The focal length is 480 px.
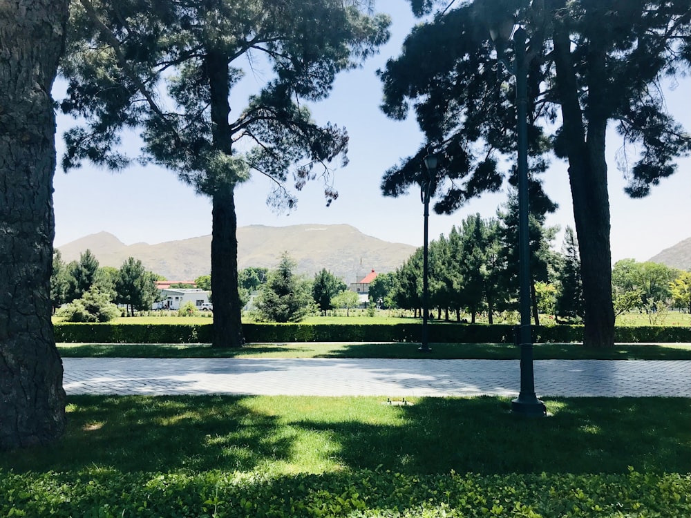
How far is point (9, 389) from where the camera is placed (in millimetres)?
4781

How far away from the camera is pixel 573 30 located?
1277cm

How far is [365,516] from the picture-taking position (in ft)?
8.45

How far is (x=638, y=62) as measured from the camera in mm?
13305

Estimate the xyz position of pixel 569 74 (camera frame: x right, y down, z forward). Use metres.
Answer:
(6.95, -5.72, 15.06)

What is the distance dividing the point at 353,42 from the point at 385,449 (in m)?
14.3

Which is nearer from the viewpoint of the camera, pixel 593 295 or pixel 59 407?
pixel 59 407

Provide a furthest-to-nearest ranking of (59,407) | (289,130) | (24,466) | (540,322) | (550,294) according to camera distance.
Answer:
(550,294), (540,322), (289,130), (59,407), (24,466)

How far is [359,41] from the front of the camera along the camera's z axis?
16109 mm

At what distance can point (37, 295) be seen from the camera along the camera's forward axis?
5062mm

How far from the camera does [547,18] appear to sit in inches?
498

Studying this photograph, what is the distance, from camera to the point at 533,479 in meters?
3.25

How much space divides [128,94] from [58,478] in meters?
13.1

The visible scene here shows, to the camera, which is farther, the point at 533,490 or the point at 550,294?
the point at 550,294

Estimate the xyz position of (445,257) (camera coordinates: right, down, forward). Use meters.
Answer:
(7.04, -0.07, 34.19)

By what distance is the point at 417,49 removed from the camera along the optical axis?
16.1 metres

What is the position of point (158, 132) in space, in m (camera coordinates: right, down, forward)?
(-5.32, -3.61, 13.79)

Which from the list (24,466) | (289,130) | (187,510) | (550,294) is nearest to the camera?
(187,510)

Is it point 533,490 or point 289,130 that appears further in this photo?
point 289,130

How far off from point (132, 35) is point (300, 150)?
643cm

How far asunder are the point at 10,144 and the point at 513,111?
56.2ft

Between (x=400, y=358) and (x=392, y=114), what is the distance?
9247mm

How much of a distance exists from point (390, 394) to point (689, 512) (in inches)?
216
